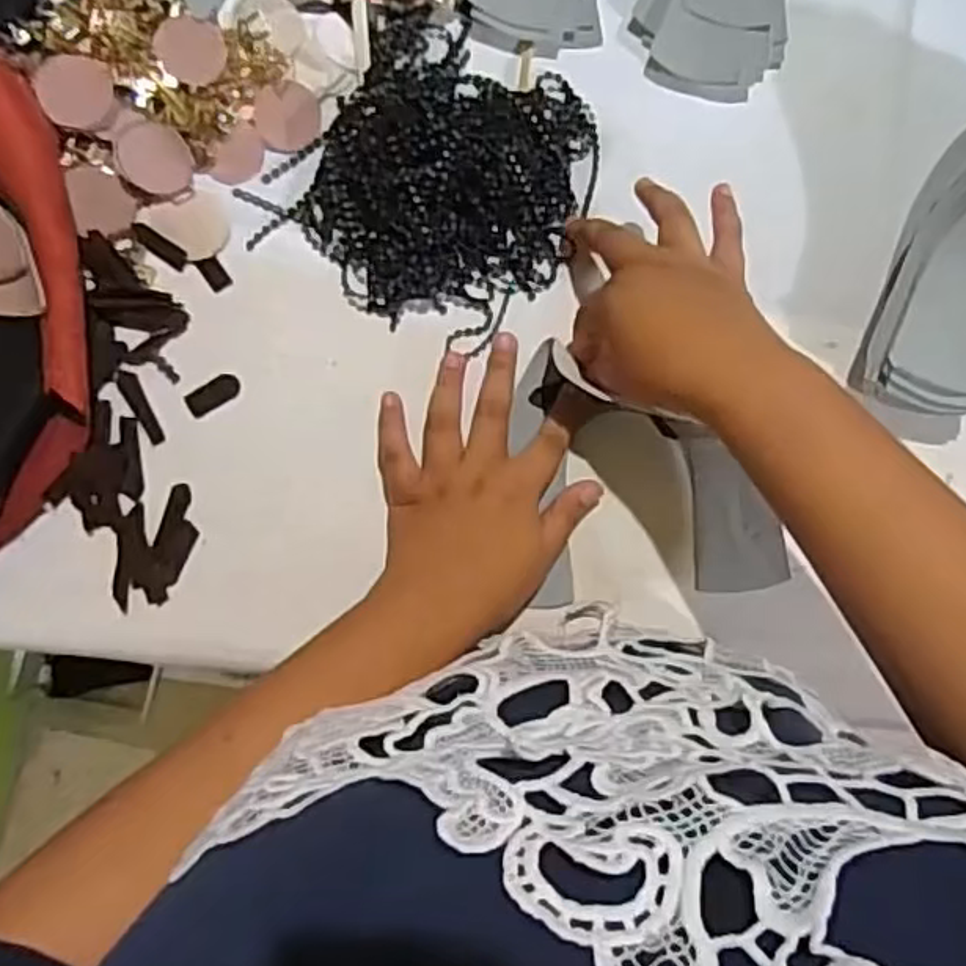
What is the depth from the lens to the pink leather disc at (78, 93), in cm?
43.9
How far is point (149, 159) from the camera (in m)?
0.450
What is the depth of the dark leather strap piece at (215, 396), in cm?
45.6
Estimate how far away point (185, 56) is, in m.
0.453
